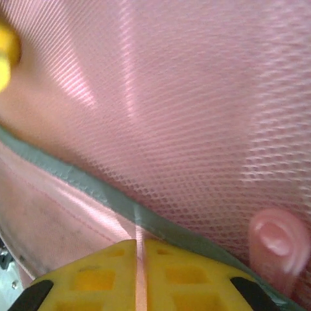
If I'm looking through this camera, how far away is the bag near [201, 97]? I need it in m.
roughly 0.075 metres
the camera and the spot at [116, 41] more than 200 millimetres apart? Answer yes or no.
no
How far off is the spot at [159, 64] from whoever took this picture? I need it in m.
roughly 0.081 metres
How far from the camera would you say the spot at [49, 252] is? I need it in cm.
roughly 14.5 centimetres
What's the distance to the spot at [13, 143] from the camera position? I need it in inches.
roughly 5.9 inches
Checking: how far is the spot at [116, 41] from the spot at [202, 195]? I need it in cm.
roughly 6.1 centimetres
